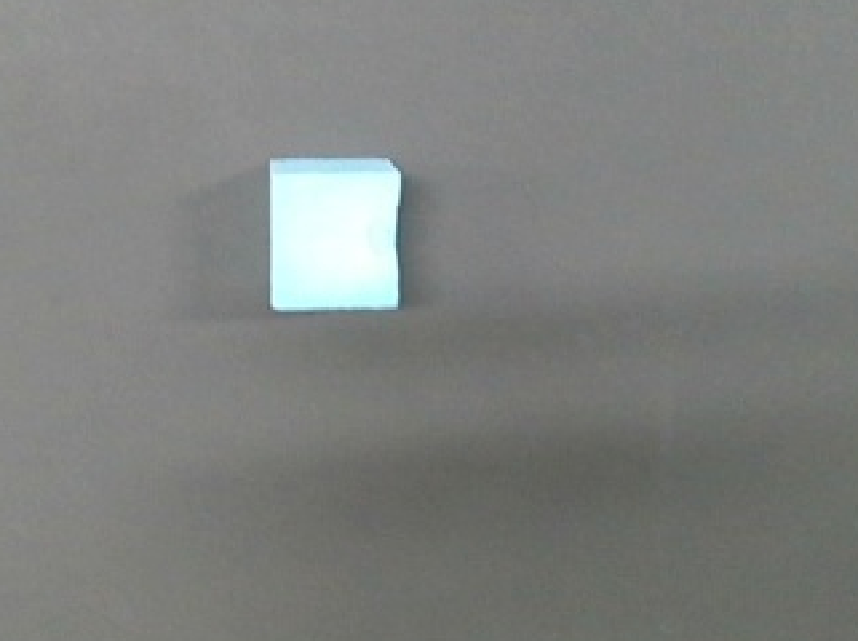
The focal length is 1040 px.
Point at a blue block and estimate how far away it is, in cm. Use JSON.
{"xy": [330, 206], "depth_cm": 46.0}
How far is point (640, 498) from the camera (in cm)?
56.4
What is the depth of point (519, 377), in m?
0.545
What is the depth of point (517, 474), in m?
0.559
